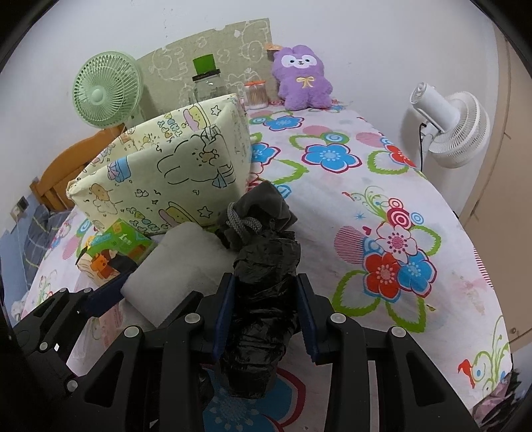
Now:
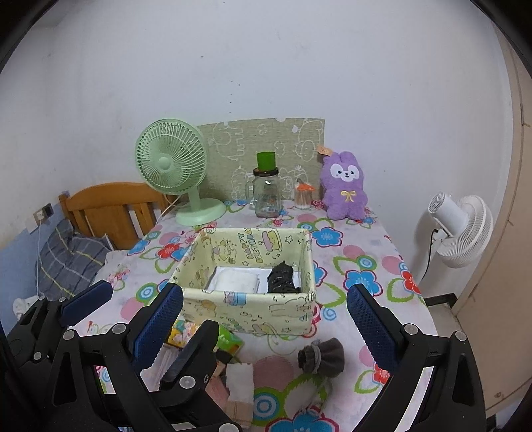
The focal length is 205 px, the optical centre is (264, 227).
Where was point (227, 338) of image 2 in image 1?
[130, 238]
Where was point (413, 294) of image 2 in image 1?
[406, 167]
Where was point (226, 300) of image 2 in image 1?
[111, 174]
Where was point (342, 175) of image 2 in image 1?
[296, 63]
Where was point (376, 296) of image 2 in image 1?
[352, 167]
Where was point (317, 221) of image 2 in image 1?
[273, 114]
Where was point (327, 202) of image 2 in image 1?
[282, 93]
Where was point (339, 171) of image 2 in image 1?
[291, 60]
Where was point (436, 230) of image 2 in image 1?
[424, 124]
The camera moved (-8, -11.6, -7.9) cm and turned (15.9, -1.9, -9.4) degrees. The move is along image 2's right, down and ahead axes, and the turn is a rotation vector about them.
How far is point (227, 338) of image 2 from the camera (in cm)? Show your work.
Same point in image 1: (130, 238)
Lens distortion: too large to triangulate
Depth by eye ≈ 24.9 cm
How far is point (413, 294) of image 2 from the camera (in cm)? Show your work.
Same point in image 1: (406, 167)
Lens distortion: too large to triangulate
Depth by eye ≈ 30.4 cm
